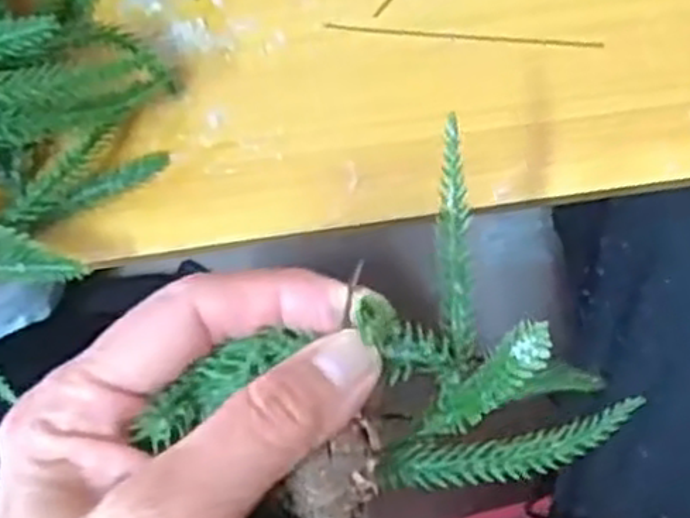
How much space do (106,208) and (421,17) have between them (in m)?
0.129

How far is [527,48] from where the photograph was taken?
1.056 ft

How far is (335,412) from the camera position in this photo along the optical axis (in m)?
0.206

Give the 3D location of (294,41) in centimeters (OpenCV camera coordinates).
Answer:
(-1.8, -7.8, 33.5)

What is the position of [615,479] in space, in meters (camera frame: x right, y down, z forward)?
(0.115, 0.094, 0.380)

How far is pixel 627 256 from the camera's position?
35.5 cm

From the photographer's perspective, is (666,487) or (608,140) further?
(666,487)

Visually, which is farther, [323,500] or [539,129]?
[539,129]

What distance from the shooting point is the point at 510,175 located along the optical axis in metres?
0.316

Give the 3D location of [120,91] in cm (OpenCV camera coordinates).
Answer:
(-7.5, -5.7, 32.5)

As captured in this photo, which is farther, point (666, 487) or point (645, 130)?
point (666, 487)

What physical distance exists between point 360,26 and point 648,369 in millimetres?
175

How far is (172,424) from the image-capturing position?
0.216m

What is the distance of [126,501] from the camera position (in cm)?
19.2

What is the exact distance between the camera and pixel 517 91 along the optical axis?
320 mm

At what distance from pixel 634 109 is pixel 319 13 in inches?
4.67

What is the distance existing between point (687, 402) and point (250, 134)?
0.199m

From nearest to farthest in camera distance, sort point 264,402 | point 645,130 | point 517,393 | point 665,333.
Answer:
point 264,402 < point 517,393 < point 645,130 < point 665,333

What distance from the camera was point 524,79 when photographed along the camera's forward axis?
32.0cm

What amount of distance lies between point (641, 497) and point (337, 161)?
7.43 inches

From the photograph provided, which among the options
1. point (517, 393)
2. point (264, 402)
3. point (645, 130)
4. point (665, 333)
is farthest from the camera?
point (665, 333)

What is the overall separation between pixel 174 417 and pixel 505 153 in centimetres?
15.6

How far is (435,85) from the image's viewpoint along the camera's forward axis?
1.062 feet
